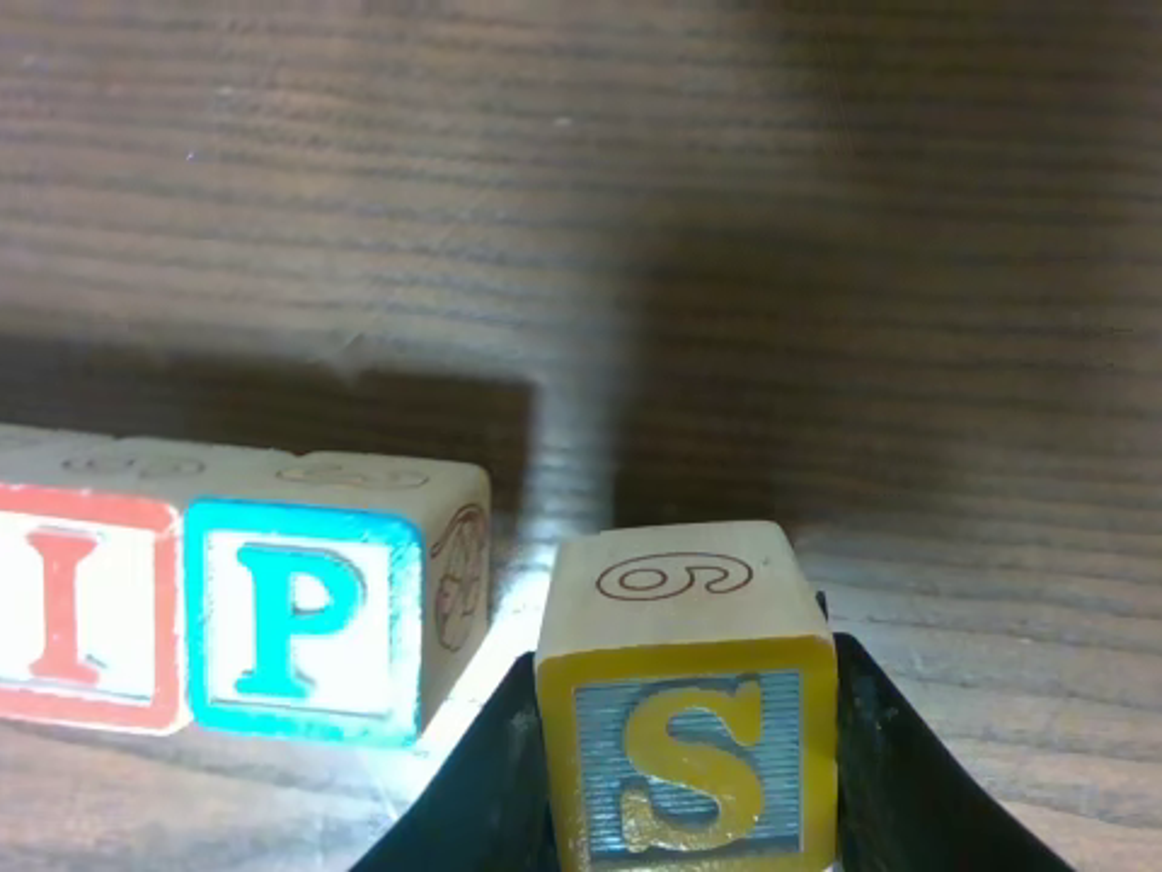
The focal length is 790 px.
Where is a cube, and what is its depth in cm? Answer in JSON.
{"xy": [61, 517], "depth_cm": 9.3}
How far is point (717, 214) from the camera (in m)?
0.113
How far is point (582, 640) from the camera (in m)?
0.076
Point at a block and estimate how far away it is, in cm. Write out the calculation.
Pixel: (686, 645)
Edges: (541, 701), (834, 695)
Size in pixels = √((834 − 541)² + (701 − 695)²) = 293 px
Actual size ≈ 2.8 cm
Distance from the camera = focal length × actual size / size in pixels = 790 × 2.8 / 293 = 7.5 cm
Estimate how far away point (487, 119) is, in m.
0.112
